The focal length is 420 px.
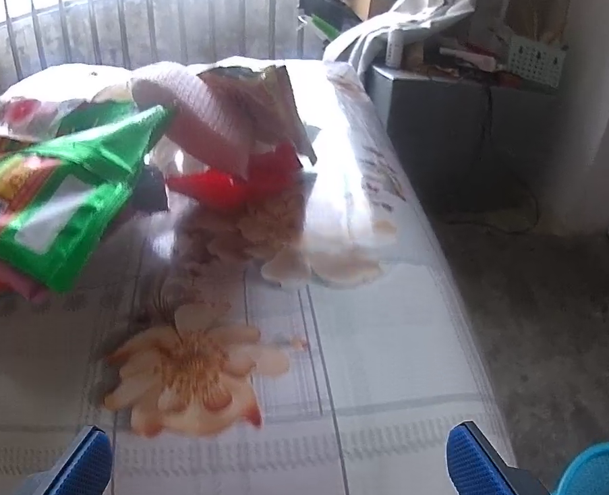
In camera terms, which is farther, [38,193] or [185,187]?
[185,187]

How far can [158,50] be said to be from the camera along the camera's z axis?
1.87 metres

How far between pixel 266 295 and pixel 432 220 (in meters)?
0.97

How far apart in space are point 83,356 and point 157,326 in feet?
0.14

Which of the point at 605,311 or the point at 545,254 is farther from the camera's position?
the point at 545,254

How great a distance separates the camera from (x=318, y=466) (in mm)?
155

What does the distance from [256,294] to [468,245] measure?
946 millimetres

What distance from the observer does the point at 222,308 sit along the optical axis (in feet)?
0.72

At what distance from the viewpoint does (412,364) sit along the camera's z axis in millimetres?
197

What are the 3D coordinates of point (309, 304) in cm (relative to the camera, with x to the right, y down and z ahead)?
(0.3, 3.1, 22.4)

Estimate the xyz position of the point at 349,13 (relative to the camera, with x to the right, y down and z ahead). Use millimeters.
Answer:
(183, -924, 1434)

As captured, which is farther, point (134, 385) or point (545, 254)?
point (545, 254)

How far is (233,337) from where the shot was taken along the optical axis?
0.20 metres

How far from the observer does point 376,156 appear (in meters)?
0.37

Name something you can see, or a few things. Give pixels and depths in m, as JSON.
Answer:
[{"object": "bag", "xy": [42, 197], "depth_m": 0.177}, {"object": "grey cabinet", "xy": [465, 143], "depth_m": 0.989}]

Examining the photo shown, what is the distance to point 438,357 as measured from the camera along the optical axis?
0.20 m

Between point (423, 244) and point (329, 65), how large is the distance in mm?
435

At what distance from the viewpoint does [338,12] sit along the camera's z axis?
56.90 inches
